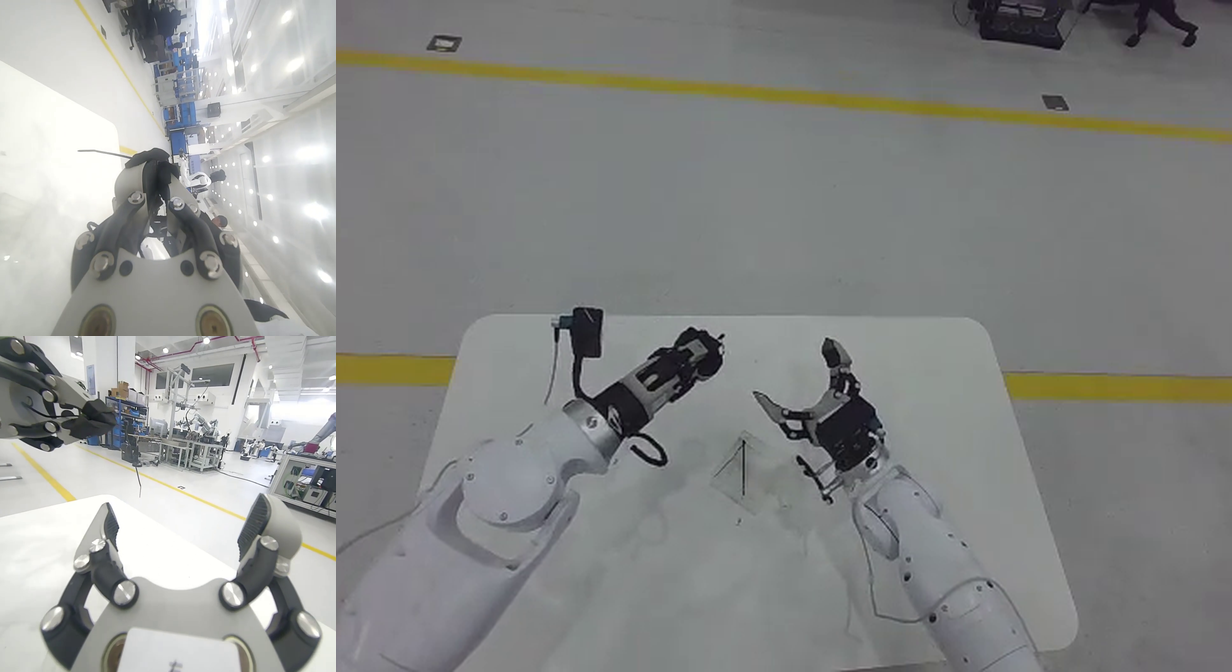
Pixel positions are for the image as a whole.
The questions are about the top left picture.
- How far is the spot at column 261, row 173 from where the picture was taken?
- Approximately 7204 millimetres.
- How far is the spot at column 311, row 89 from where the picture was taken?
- Approximately 5527 millimetres.
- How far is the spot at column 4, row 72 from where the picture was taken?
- Approximately 263 millimetres.
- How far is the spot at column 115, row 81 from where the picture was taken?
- Approximately 2202 millimetres.
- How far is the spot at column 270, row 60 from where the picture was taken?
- Approximately 6570 millimetres.
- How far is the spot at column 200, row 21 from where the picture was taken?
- Approximately 6551 millimetres.
